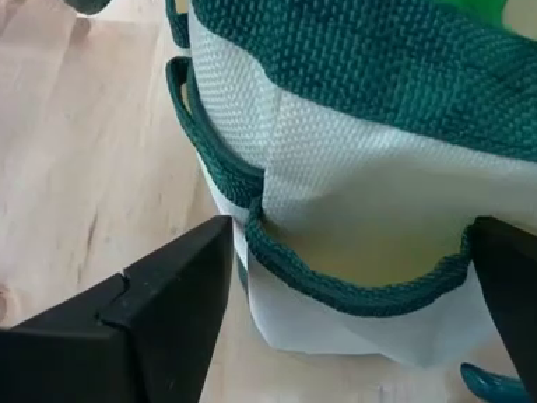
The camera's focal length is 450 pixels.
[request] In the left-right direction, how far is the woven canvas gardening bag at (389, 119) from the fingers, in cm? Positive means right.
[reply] 0.2
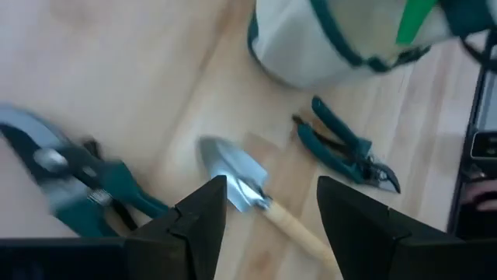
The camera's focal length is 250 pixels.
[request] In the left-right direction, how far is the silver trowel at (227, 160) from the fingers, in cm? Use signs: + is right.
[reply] -3.1
